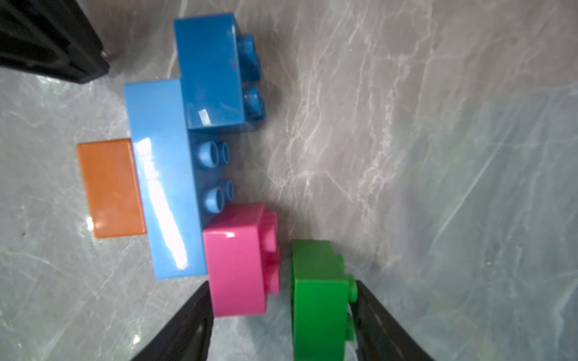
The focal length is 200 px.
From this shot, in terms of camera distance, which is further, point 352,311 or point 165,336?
point 352,311

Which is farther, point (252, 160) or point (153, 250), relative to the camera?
point (252, 160)

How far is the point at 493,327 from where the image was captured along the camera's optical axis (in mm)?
108

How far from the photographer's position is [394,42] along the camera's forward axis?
92 mm

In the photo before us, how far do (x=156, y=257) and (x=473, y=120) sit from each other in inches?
5.79

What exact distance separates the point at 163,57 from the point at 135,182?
59mm

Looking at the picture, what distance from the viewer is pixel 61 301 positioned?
109mm

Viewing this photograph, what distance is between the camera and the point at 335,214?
10.2 cm

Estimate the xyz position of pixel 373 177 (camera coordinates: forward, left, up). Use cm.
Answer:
(10.0, -4.4, 0.0)

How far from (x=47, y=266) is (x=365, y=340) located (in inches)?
6.29

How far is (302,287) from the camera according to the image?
7.3 centimetres

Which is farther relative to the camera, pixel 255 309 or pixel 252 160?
pixel 252 160

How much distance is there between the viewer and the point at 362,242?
0.340 feet

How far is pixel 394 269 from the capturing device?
0.105 meters

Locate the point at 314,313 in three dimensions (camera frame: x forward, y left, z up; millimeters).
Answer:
(74, -12, -47)

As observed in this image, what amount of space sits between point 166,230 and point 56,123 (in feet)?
0.281

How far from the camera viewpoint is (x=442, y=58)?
0.305ft
